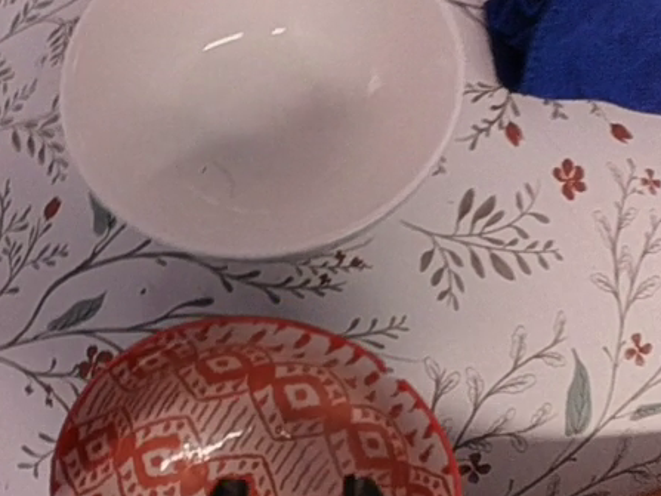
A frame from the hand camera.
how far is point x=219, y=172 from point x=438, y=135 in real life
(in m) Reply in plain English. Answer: The segment joining point x=438, y=135 and point x=219, y=172 has a length of 0.086 m.
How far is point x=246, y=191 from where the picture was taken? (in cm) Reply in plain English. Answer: The estimated depth of point x=246, y=191 from the camera is 18.1 cm.
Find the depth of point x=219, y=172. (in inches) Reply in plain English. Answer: Point x=219, y=172 appears at a camera distance of 7.2 in.
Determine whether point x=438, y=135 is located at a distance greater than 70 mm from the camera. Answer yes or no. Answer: Yes.
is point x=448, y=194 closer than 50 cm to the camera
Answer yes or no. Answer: Yes.
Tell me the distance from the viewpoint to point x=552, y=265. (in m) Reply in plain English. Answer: Looking through the camera, point x=552, y=265 is about 0.192 m away.
